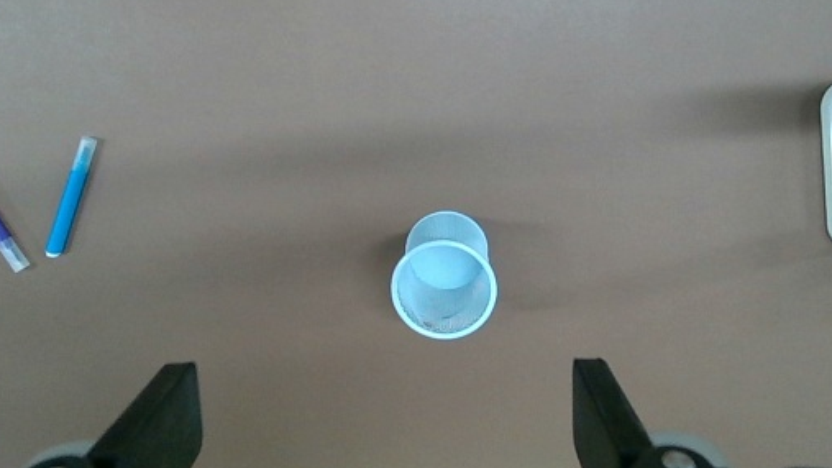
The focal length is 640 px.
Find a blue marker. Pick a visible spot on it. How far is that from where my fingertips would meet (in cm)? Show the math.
Where the fingertips would meet: pixel (387, 372), depth ≈ 16.4 cm
Blue marker: pixel (84, 158), depth ≈ 63.8 cm
Forward = object depth - fingertip depth = 63.8 - 16.4 = 47.4 cm
Right of the fingertips ≈ -33.7 cm
Down from the fingertips ≈ -4.2 cm
Distance = sqrt(forward^2 + right^2 + down^2) = sqrt(47.4^2 + (-33.7)^2 + (-4.2)^2) = 58.3 cm
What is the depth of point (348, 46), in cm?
61.0
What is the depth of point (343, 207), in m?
0.636
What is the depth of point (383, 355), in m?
0.659
